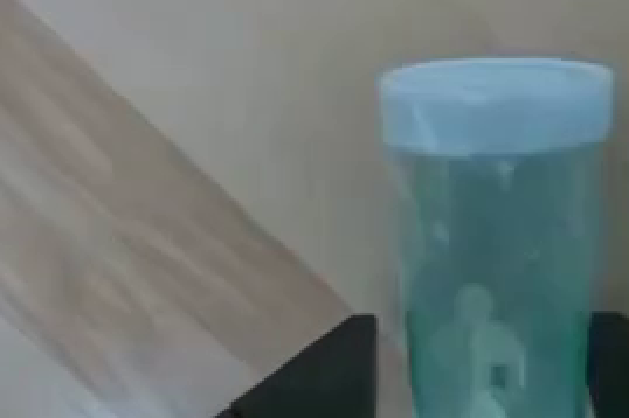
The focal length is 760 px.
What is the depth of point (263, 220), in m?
0.112
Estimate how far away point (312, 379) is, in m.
0.082
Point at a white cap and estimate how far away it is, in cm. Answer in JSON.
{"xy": [466, 106], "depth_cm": 8.6}
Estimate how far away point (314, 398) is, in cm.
7.7
